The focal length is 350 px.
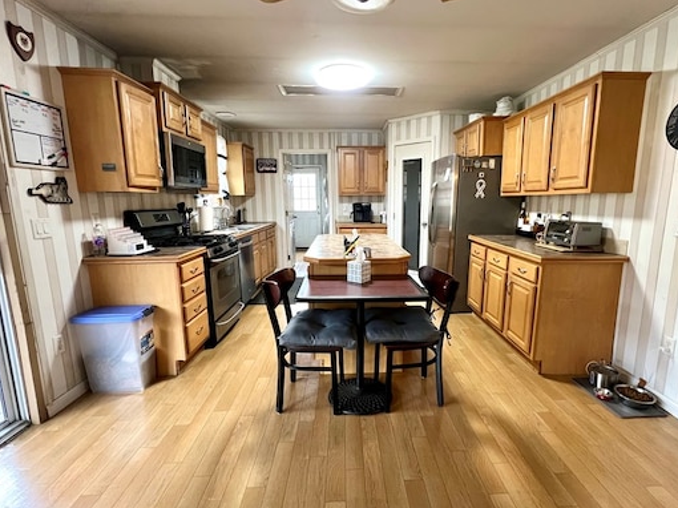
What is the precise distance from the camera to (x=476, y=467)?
1.68 metres

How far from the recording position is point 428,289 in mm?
2373

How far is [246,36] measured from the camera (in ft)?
8.24

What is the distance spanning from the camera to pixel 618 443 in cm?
179

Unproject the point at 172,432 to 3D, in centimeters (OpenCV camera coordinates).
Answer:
(-94, 102, 206)

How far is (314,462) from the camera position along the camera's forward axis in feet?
5.82

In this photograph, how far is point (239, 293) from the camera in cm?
392

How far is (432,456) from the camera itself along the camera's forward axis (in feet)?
5.80

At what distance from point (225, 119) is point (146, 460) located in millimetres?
4462

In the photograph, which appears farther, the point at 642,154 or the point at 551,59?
the point at 551,59

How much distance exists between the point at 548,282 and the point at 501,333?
2.53ft

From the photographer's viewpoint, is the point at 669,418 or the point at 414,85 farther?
the point at 414,85

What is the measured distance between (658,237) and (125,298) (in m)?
3.64

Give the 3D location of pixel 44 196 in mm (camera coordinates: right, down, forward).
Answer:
(-1761, -348, 2239)

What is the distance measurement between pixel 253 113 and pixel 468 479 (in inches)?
185

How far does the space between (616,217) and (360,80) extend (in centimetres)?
224

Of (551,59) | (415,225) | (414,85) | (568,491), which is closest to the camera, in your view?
(568,491)

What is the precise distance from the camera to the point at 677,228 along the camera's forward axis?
6.36 feet

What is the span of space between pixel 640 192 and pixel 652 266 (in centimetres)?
51

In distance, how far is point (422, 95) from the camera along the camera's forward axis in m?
3.82

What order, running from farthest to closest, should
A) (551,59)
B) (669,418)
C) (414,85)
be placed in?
(414,85) > (551,59) > (669,418)

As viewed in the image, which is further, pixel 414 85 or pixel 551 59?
pixel 414 85

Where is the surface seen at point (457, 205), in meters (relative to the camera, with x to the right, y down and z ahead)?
(1.28, -0.52, 3.61)
